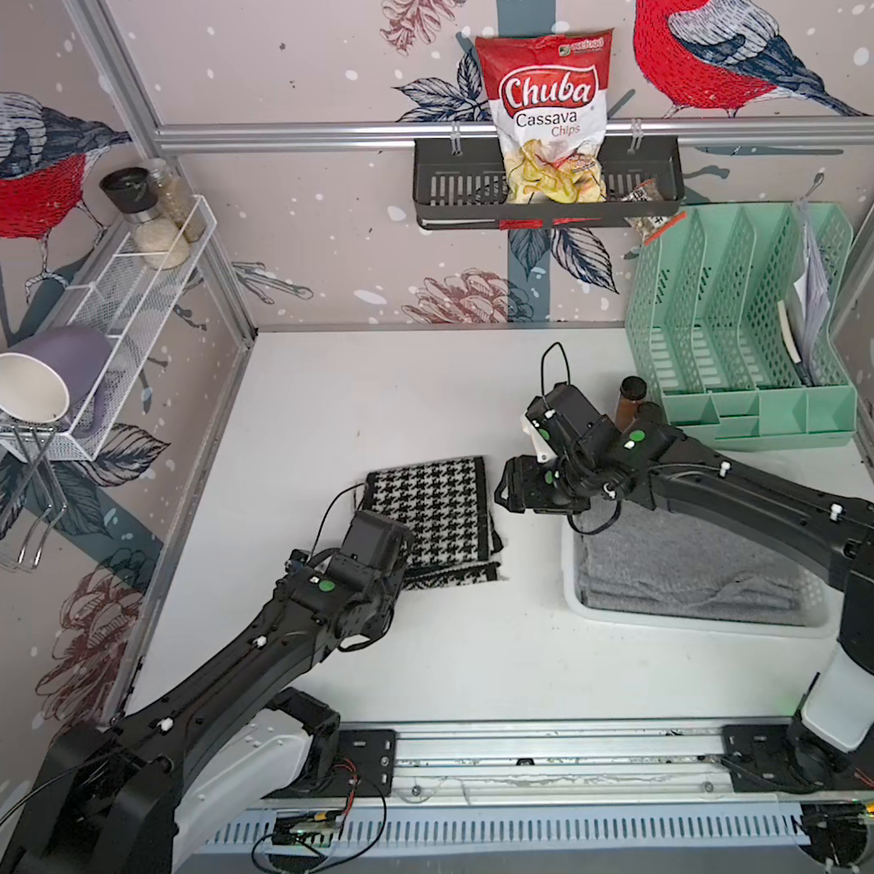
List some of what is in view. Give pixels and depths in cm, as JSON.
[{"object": "Chuba cassava chips bag", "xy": [552, 145], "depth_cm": 86.6}, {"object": "glass jar on shelf", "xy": [173, 194], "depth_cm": 86.2}, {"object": "purple cup", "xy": [43, 378], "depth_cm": 61.9}, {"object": "black lid spice jar", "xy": [161, 244], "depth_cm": 84.5}, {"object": "green desk file organizer", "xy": [728, 307], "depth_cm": 112.7}, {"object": "papers in organizer", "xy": [804, 315], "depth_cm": 94.0}]
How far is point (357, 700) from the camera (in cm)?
81.0
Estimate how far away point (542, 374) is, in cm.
65.0
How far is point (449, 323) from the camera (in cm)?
126.9
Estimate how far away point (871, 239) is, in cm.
108.2
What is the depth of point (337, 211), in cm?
109.8
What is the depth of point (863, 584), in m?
0.439
